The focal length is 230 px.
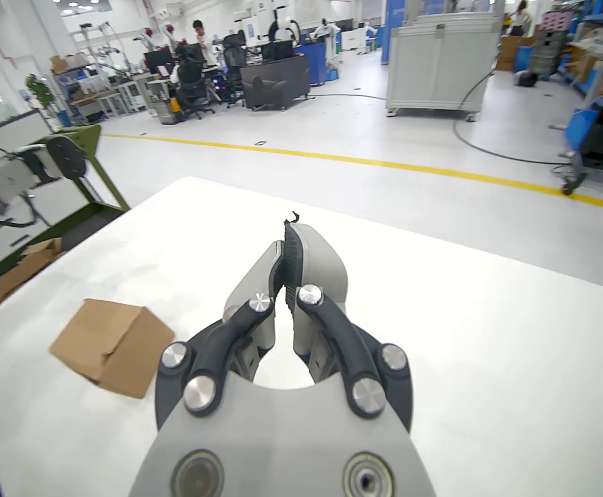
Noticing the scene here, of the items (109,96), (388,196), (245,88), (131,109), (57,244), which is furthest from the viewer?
(131,109)

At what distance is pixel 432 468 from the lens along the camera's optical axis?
0.177 m

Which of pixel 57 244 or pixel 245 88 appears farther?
pixel 245 88

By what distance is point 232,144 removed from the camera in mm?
2533

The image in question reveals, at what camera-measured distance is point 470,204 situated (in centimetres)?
128.6

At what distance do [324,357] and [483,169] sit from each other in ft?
6.817

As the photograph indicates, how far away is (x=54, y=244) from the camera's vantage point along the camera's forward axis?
0.839 m

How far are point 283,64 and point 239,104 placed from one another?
1.421 meters

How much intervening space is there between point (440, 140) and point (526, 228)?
1.205m

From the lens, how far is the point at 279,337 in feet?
0.956

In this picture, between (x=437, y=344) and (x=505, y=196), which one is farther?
(x=505, y=196)

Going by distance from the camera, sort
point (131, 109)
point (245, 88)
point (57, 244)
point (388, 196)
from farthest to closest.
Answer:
1. point (131, 109)
2. point (245, 88)
3. point (388, 196)
4. point (57, 244)

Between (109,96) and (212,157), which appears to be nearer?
(212,157)

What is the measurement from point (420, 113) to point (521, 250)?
2140mm

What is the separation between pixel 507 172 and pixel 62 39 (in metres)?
7.084

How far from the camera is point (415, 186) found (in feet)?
4.913

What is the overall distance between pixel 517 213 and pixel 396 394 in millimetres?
1691

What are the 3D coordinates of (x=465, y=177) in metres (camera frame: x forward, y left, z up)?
(1.495, -1.220, 0.447)

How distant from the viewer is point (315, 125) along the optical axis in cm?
257.8

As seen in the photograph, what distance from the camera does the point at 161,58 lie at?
348.5cm

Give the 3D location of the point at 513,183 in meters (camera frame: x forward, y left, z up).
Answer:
(1.368, -1.478, 0.384)

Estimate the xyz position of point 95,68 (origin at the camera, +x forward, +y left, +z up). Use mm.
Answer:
(4014, 3803, 3365)

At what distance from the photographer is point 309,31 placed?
4308 millimetres
